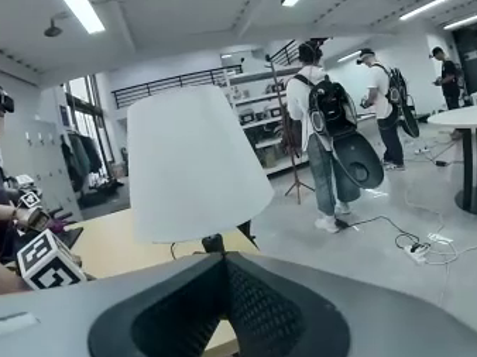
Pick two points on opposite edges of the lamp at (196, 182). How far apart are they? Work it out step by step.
Physical size ≈ 17.3 cm
Opposite edges: (172, 87), (210, 235)
Apparent size = sqrt((210 - 172)^2 + (235 - 87)^2) = 153 px
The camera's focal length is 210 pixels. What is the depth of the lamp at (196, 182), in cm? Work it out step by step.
Depth = focal length * physical size / apparent size = 210 * 17.3 / 153 = 23.7 cm
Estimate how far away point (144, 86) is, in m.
4.175
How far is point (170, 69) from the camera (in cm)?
420.7
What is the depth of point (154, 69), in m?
4.154
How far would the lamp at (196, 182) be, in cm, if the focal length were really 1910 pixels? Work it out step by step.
Depth = focal length * physical size / apparent size = 1910 * 17.3 / 153 = 216.0 cm
